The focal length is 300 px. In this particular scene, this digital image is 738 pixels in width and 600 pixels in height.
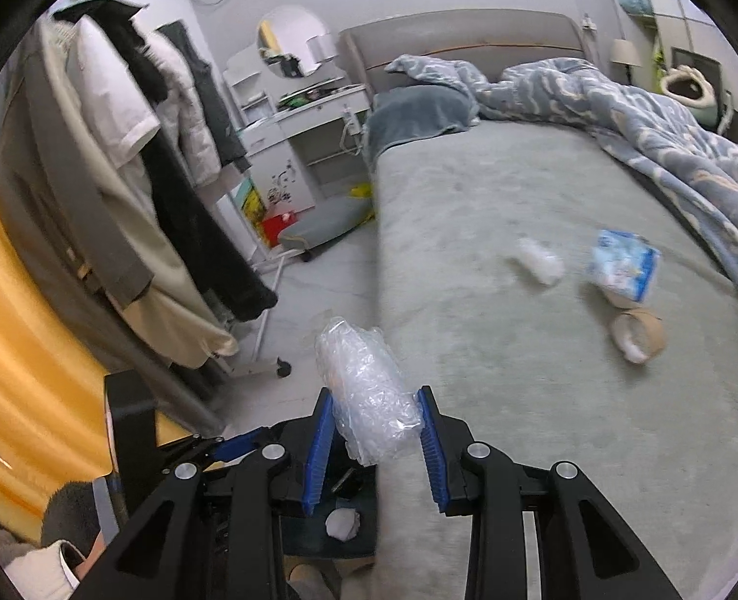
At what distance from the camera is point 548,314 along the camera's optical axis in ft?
0.806

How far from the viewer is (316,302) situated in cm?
113.4

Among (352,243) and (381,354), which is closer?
(381,354)

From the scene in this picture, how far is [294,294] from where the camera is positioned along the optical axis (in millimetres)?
1219

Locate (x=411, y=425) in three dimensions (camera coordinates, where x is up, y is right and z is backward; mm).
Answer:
(-43, 15, -95)

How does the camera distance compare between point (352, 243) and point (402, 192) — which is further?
point (352, 243)

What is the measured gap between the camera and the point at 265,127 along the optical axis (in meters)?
1.351

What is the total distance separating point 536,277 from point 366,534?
57.1cm

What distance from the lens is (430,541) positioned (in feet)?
0.488

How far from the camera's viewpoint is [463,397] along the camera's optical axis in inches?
8.64

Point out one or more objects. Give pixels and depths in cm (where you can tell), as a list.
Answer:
- bin (327, 528): 48.1 cm
- tape roll (637, 336)
- blue-and-white packet (622, 268): 19.6 cm
- crumpled clear plastic bag (363, 383)
- white wad (540, 263): 26.5 cm
- grey floor cushion (322, 223): 140.0 cm

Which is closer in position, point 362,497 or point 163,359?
point 362,497

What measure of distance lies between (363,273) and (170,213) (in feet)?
2.524

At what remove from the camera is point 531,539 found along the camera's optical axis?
0.124 m

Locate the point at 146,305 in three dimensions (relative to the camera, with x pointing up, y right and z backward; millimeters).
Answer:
(-4, -452, -487)

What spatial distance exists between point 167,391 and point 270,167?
1.319 meters

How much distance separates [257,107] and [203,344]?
5.188 feet

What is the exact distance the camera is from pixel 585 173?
43.2cm
